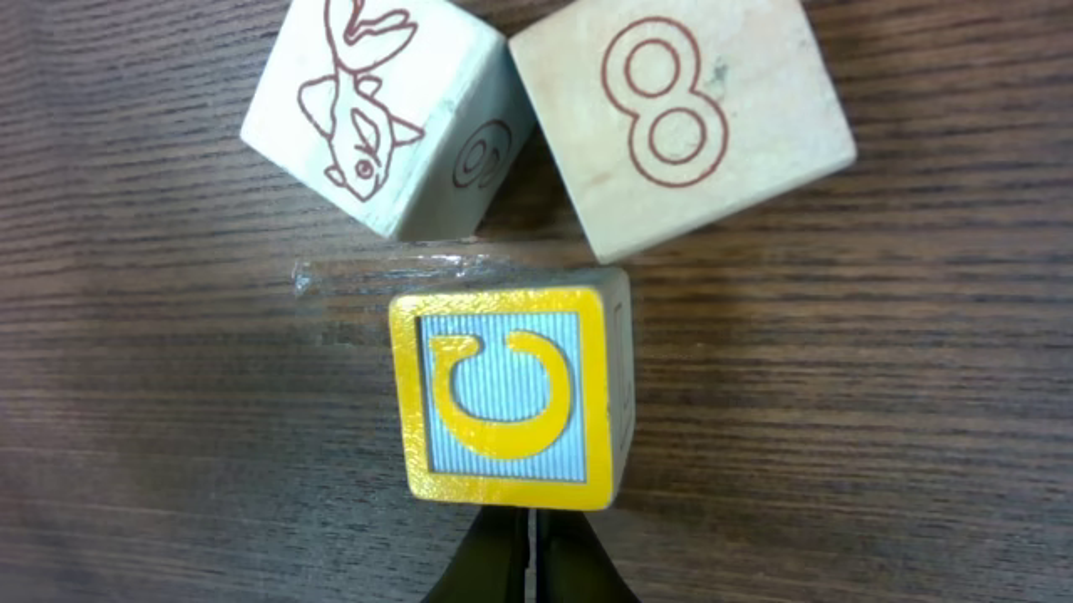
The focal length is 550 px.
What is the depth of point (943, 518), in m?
0.086
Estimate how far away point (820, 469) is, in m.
0.090
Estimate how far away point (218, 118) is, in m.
0.113
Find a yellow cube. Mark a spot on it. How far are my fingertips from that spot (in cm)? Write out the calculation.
Where the fingertips would meet: pixel (530, 499), depth ≈ 9.5 cm
Yellow cube: pixel (512, 352), depth ≈ 6.9 cm
Forward = object depth - fingertip depth = 6.9 - 9.5 = -2.6 cm
Right of the fingertips ≈ -0.2 cm
Down from the fingertips ≈ -2.8 cm
Total distance = √(forward² + right² + down²) = √((-2.6)² + (-0.2)² + (-2.8)²) = 3.8 cm
